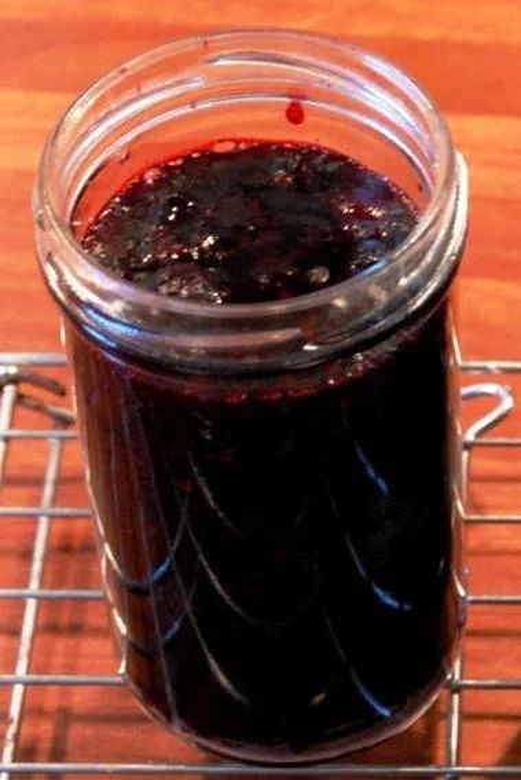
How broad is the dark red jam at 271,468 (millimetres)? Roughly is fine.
63
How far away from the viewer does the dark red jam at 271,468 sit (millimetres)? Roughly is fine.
368
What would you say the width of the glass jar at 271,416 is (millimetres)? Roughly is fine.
65
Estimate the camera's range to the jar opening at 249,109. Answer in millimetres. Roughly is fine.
415
